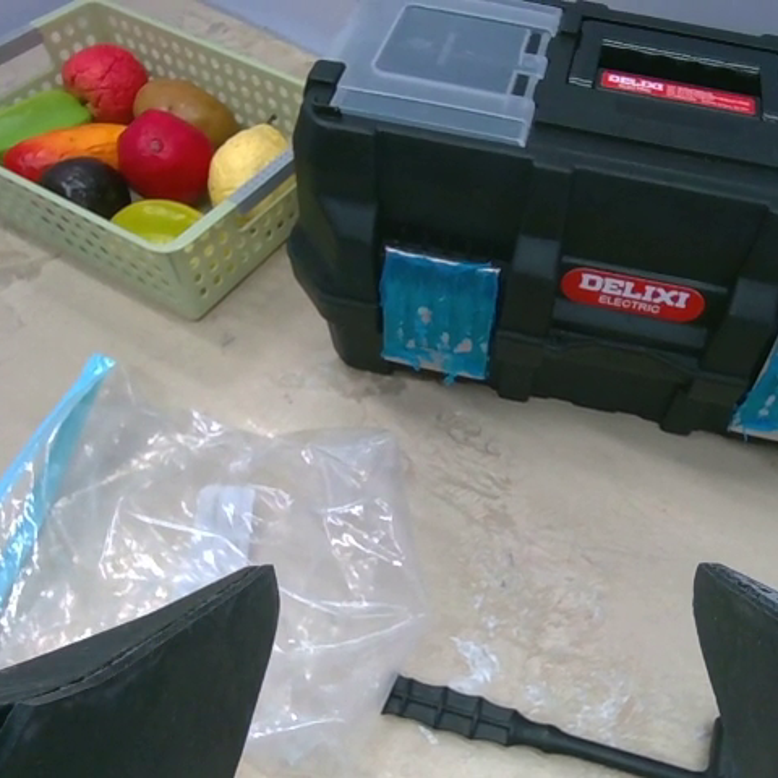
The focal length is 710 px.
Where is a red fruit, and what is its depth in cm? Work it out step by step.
Position in the image: (102, 72)
Endpoints: (86, 102), (134, 57)
Size in the image = √((134 − 86)² + (102 − 57)²) = 66 px
Physical size ≈ 5.9 cm
Distance from the camera = focal length × physical size / size in the image = 710 × 5.9 / 66 = 63.5 cm
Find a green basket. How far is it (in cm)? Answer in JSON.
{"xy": [180, 274], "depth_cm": 48.3}
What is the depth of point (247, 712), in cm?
12.3
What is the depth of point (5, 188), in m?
0.517
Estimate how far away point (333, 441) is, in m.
0.476
